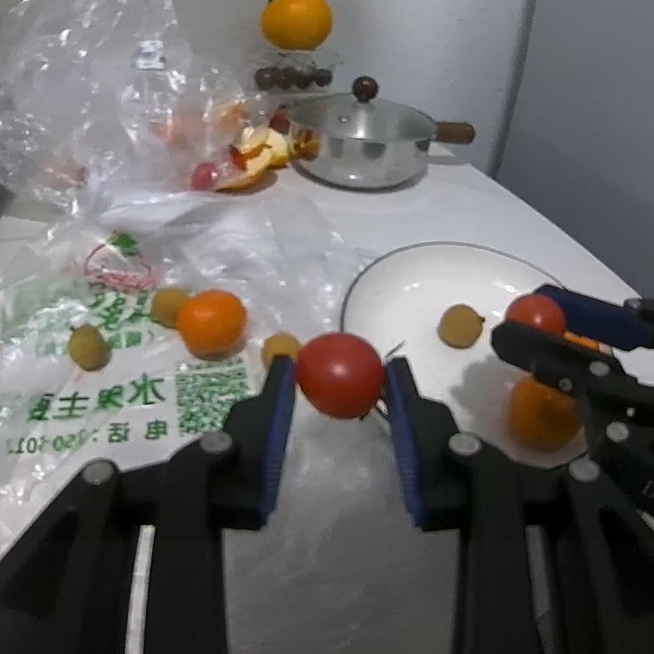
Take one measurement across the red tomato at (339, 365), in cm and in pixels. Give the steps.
Real size ~ 2.6 cm
Edges: (339, 332), (339, 419)
Apparent size = 419 - 332 = 87 px
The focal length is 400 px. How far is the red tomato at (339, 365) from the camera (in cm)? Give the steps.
Distance = focal length * real size / apparent size = 400 * 2.6 / 87 = 12.0 cm
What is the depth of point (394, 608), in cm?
11.9
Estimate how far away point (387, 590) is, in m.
0.126
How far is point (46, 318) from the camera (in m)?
0.216
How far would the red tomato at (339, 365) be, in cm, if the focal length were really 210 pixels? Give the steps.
Distance = focal length * real size / apparent size = 210 * 2.6 / 87 = 6.3 cm
